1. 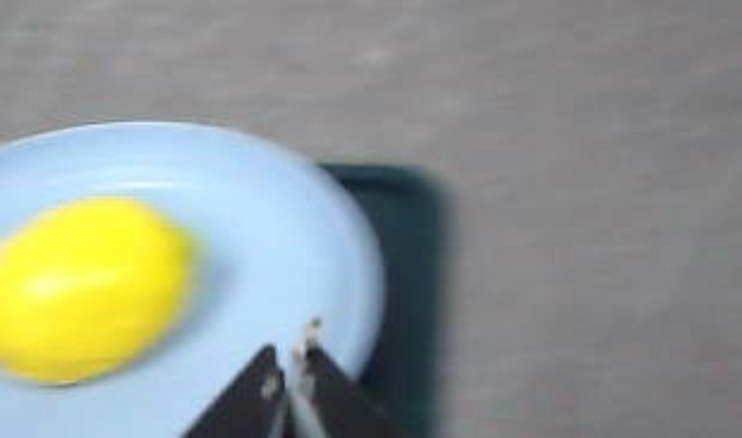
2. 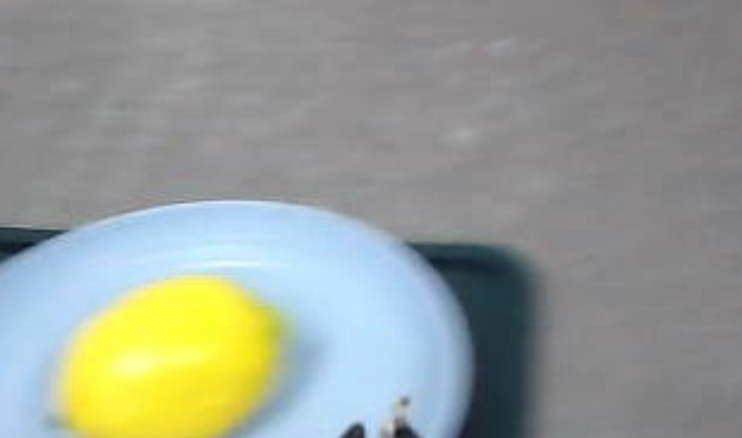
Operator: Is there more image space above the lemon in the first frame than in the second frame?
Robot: no
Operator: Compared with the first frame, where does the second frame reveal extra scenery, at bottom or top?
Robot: top
